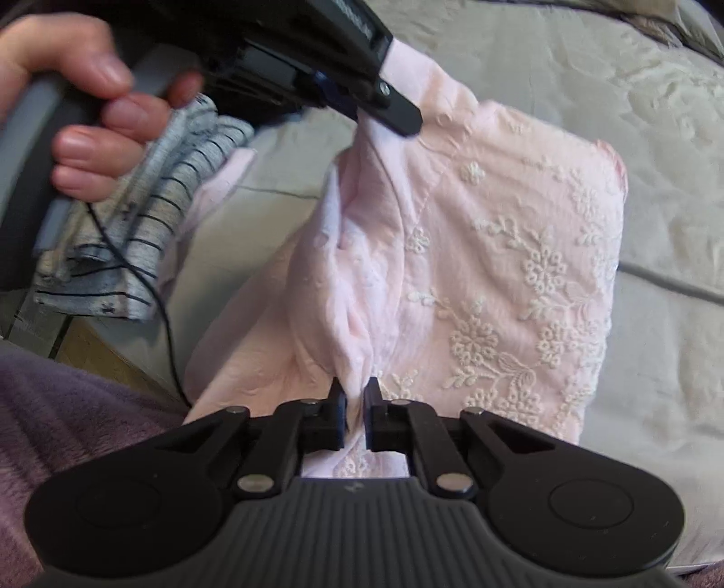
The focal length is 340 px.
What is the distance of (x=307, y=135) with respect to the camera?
378 millimetres

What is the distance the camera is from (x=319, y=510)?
0.161 feet

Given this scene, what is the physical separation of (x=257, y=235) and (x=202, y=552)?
307mm

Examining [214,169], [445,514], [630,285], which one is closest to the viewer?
[445,514]

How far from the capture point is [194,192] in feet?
1.072

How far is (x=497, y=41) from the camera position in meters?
0.434

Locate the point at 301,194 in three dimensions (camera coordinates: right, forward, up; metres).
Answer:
(-0.059, 0.326, 0.111)

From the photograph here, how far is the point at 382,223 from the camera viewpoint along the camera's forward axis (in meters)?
0.151

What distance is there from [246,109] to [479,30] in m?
0.493

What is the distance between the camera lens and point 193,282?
0.310 metres

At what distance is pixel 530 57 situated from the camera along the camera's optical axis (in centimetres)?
38.8

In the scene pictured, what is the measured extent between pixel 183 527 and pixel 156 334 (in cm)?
31.1

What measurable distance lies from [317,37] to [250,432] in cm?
12.0

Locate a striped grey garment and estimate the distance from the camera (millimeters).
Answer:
(150,217), 271 millimeters

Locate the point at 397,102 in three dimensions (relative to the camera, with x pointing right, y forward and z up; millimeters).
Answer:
(16, 126, 86)

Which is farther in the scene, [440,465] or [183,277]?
[183,277]

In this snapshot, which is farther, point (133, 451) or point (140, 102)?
point (140, 102)

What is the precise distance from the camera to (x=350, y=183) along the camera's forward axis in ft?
0.511
